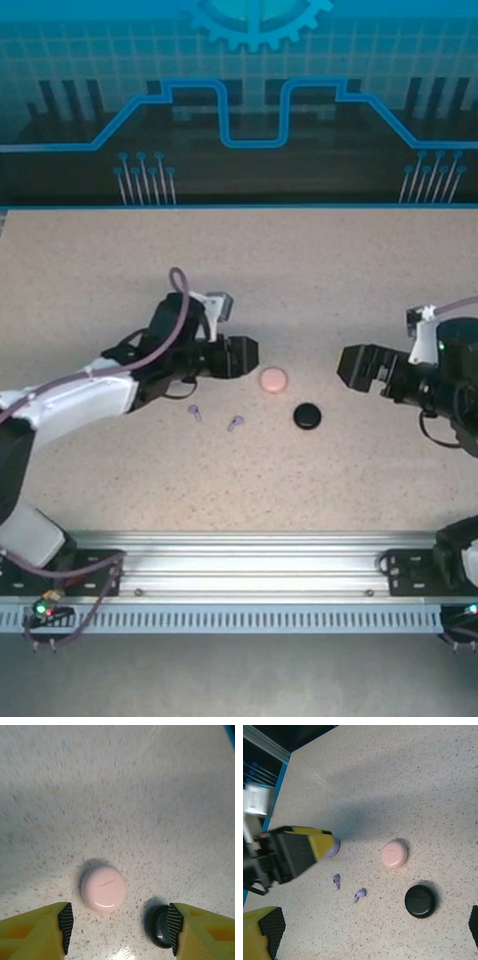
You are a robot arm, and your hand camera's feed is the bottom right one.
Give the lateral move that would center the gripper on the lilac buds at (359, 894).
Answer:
2.9 centimeters to the left.
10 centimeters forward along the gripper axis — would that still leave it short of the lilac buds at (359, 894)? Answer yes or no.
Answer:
Yes.
